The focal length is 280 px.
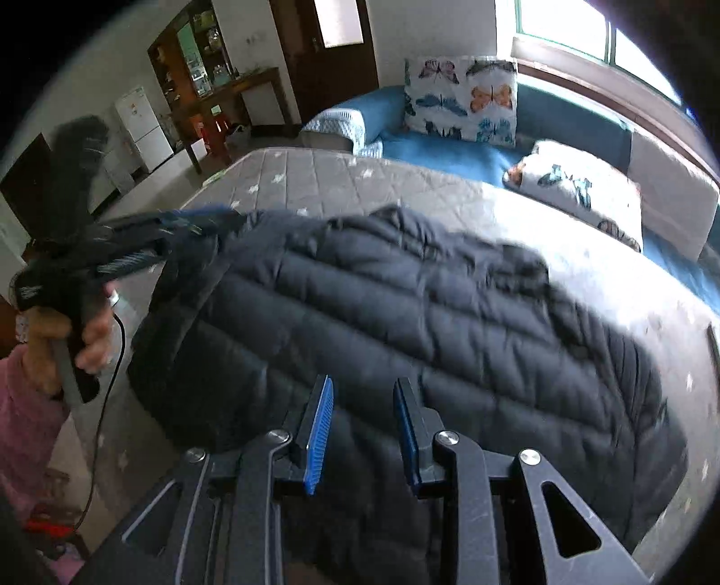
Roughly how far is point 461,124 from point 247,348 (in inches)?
48.43

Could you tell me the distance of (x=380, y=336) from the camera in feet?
0.510

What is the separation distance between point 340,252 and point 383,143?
38.72 inches

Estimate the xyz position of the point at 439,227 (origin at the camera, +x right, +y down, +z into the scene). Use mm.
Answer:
(69, -72, 227)

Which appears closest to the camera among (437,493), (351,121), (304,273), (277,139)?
(437,493)

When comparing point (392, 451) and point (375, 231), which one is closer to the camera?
point (392, 451)

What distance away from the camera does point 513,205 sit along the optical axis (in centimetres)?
30.5

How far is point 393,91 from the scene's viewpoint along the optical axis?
968 millimetres

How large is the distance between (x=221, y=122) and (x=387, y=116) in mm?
1692

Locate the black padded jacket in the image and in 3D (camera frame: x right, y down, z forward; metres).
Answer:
(405,324), at (0.026, 0.008, 0.156)

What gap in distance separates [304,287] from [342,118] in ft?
3.088

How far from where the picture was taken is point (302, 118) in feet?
5.247

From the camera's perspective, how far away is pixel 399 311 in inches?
6.38

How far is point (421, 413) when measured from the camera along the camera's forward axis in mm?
87

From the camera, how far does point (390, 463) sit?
0.389 ft

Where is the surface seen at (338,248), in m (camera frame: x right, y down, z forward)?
(-0.016, -0.045, 0.196)

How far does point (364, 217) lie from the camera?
21.7cm
